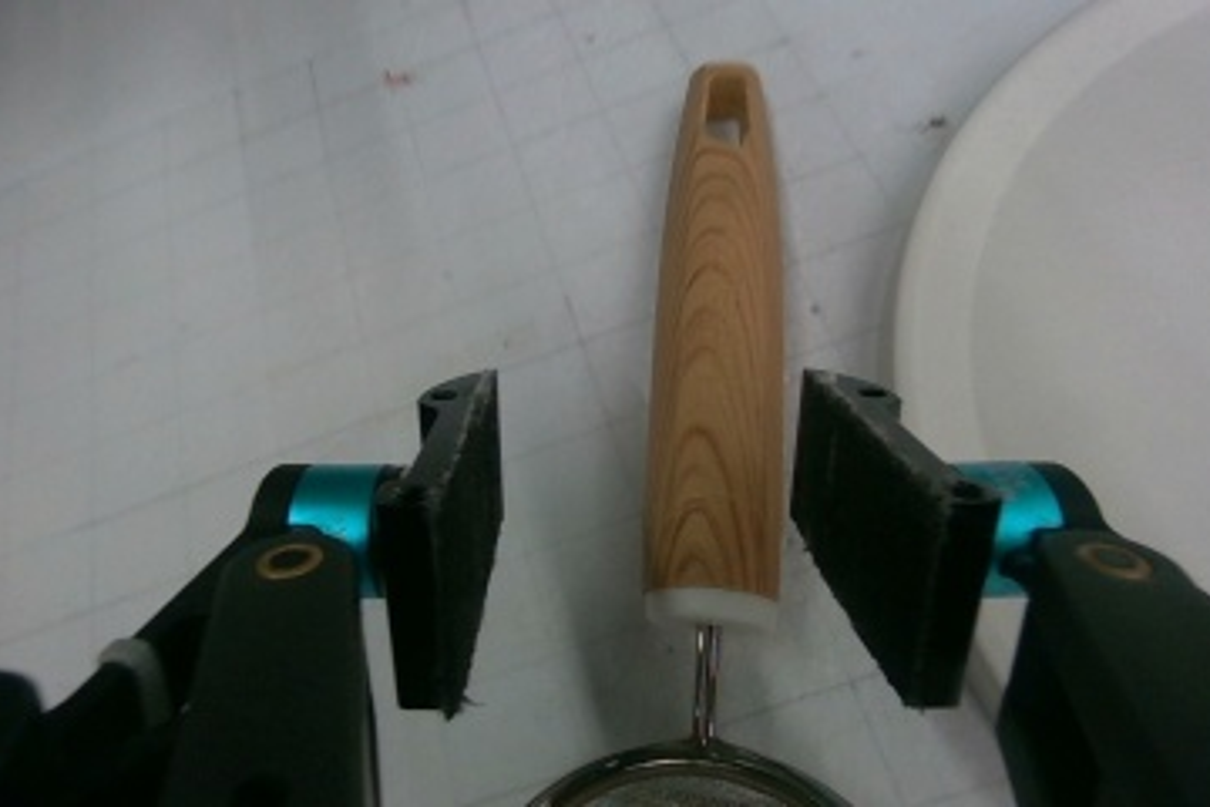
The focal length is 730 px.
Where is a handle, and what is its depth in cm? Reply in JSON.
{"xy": [714, 408], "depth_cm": 11.9}
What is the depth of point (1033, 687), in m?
0.064
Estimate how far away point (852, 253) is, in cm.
15.0
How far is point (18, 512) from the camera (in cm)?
17.1
